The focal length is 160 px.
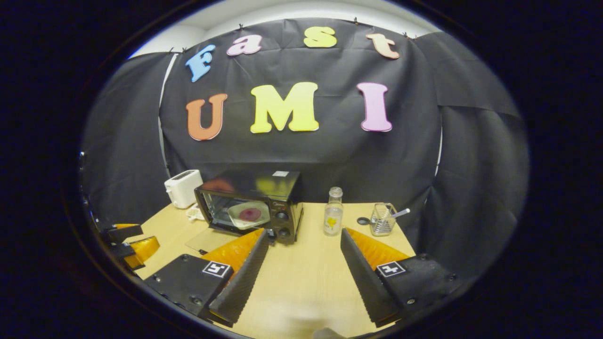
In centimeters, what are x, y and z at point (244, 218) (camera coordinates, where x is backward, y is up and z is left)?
(-48.1, -17.9, 20.1)

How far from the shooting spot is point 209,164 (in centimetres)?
83.2

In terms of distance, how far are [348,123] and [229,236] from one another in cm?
77.2

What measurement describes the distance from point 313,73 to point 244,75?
38.7 centimetres

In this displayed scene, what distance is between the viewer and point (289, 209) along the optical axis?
38.6 cm

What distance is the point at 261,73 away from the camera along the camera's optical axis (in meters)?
0.642

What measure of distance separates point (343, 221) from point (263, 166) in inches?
20.03

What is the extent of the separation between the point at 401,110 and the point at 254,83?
0.809 m

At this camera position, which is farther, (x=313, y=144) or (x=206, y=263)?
(x=313, y=144)

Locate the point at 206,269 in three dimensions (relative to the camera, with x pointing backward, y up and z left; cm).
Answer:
(-5.6, -6.3, 5.5)

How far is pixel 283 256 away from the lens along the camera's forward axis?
0.386 metres

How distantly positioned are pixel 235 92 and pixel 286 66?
13.21 inches

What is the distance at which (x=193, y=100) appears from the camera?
0.698 meters

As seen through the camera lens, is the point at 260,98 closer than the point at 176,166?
Yes

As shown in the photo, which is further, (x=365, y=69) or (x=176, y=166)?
(x=176, y=166)

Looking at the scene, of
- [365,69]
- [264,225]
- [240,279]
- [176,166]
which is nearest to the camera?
[240,279]

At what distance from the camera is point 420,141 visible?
0.630 metres

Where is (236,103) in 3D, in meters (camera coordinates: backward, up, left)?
(-0.700, 0.442, 0.367)

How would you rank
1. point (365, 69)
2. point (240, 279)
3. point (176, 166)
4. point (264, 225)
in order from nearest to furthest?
point (240, 279) < point (264, 225) < point (365, 69) < point (176, 166)

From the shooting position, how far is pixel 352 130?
0.696m

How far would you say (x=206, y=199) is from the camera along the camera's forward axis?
1.445 feet

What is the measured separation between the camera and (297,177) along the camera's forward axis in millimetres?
535

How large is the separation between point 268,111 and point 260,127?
10.6cm
